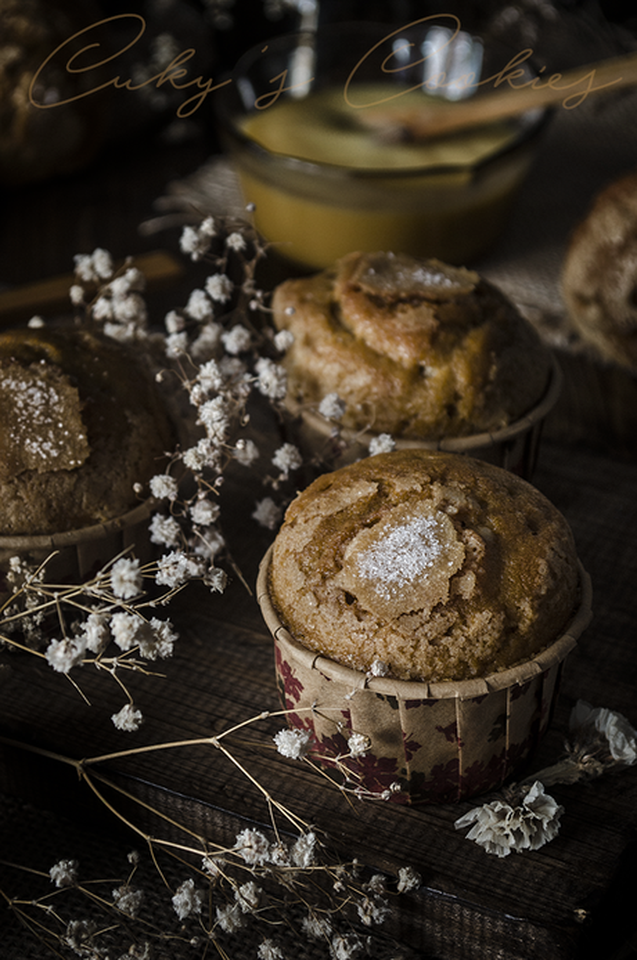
(1) How far into the scene is pixel (465, 610), counting from the camera? Round it. Tell me briefly.
Solution: Approximately 0.31 m.
(2) How far into the scene is the large muffin in paper cup at pixel (423, 621), counting from the camera? Round it. Tell me briefly.
Solution: Approximately 0.31 m.
(3) How far into the scene is the white dried flower at pixel (514, 823), counting from the camera? Round it. Tell me briefly.
Solution: Approximately 0.32 m.
